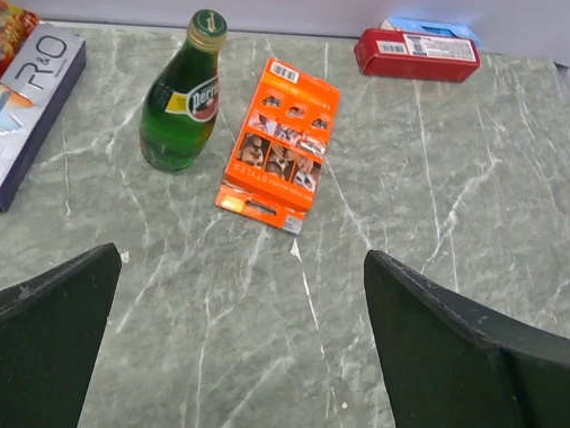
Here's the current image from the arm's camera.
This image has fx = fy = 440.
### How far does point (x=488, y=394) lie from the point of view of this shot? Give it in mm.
Looks like 72 millimeters.

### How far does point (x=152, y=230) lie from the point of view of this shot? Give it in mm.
Looks like 428 millimeters.

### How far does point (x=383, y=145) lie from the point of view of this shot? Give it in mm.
Looks like 584 millimeters.

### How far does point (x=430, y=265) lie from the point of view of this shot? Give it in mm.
Looks like 544 millimeters.

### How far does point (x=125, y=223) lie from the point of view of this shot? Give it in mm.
Looks like 420 millimeters.

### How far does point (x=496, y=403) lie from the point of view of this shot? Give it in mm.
Looks like 70 millimeters.

